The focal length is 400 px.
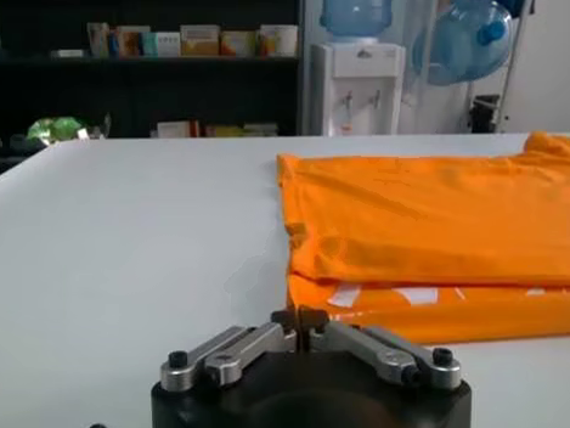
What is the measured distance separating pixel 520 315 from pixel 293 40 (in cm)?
145.6

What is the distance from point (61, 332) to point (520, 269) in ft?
0.959

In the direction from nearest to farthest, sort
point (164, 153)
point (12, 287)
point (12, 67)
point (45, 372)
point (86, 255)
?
point (45, 372), point (12, 287), point (86, 255), point (164, 153), point (12, 67)

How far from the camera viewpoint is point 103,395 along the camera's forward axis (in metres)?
0.181

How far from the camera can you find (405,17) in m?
1.590

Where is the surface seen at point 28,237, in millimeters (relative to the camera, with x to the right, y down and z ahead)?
(-207, 19, 316)

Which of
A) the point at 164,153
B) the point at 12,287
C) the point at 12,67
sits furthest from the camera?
the point at 12,67

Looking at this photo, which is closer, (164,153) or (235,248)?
(235,248)

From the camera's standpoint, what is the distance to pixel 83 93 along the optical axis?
1746 mm

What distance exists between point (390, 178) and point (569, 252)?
0.589 feet

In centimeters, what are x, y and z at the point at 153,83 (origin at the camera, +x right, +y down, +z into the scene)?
(-57.7, -57.3, 174.7)

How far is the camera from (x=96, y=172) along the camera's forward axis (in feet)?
1.514

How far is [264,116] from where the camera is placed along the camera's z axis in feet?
6.022

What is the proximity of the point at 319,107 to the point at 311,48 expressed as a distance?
24.5 centimetres

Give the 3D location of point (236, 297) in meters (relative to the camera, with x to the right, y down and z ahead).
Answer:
(-0.031, 0.052, 0.249)

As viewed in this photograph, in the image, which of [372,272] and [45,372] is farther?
[372,272]

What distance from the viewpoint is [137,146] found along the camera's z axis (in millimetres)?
558

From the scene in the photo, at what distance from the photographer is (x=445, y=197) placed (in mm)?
389

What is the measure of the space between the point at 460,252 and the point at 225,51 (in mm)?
1560

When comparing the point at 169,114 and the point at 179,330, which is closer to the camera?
the point at 179,330

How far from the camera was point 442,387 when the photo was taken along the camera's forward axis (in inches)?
5.91

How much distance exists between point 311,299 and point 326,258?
42mm

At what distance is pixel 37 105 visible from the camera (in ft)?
5.761
